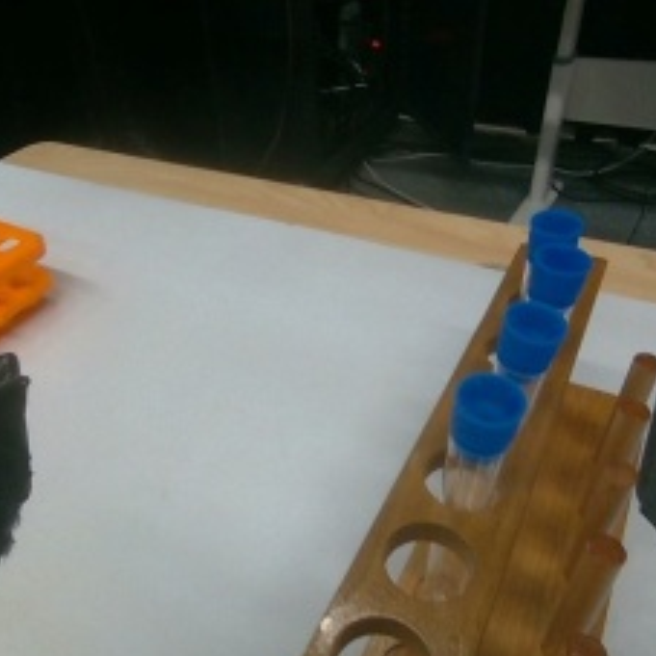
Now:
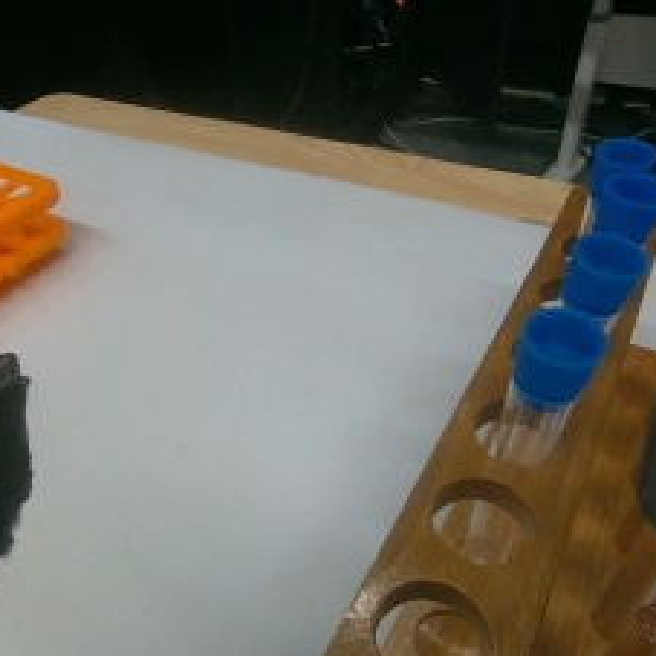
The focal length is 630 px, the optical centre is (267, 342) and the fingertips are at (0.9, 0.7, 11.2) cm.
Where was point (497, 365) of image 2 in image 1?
[445, 416]
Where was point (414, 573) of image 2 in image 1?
[366, 611]
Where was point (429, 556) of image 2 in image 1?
[380, 595]
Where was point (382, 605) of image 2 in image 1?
[339, 640]
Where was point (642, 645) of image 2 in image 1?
out of view
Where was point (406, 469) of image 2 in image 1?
[371, 508]
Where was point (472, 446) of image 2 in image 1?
[421, 492]
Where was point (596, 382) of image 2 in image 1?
[527, 434]
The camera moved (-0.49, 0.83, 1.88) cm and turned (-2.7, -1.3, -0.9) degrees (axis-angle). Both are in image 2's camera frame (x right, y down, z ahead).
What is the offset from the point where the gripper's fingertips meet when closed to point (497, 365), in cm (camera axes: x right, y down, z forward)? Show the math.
Match in image 1: (445, 416)
Lens distortion: small
Without the rotation = (445, 416) rotated by (2.7, 1.3, 0.9) degrees = (459, 389)
Shift in x = 459 - 497 = -38 px
Pixels from centre = 459 - 267 = 192 px
Depth = (focal length * move right - pixels from centre * move ahead) / shift = (630 * (-0.49) - 192 * 1.88) / (-38) = (-308.7 - 360.96) / (-38) = -669.66 / (-38) = 17.6 cm
Right of the camera = (x - centre x) * depth / focal length = (497 - 267) * 17.6 / 630 = 6.4 cm
Down from the camera = (y - centre y) * depth / focal length = (365 - 342) * 17.6 / 630 = 0.6 cm
From the fingertips = (right, down, depth) - fingertips = (6.4, 0.6, 17.6) - (0.9, 0.7, 11.2) = (5.5, -0.1, 6.4) cm
If I closed now, would that point be between the fingertips? no
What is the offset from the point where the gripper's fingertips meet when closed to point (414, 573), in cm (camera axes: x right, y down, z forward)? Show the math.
Match in image 1: (366, 611)
Lens distortion: small
Without the rotation = (366, 611) rotated by (2.7, 1.3, 0.9) degrees = (375, 579)
Shift in x = 375 - 414 = -39 px
Pixels from centre = 375 - 267 = 108 px
Depth = (focal length * move right - pixels from centre * move ahead) / shift = (630 * (-0.49) - 108 * 1.88) / (-39) = (-308.7 - 203.04) / (-39) = -511.74 / (-39) = 13.1 cm
Right of the camera = (x - centre x) * depth / focal length = (414 - 267) * 13.1 / 630 = 3.1 cm
Down from the camera = (y - centre y) * depth / focal length = (573 - 342) * 13.1 / 630 = 4.8 cm
From the fingertips = (right, down, depth) - fingertips = (3.1, 4.8, 13.1) - (0.9, 0.7, 11.2) = (2.2, 4.1, 1.9) cm
If I closed now, would that point be between the fingertips? no
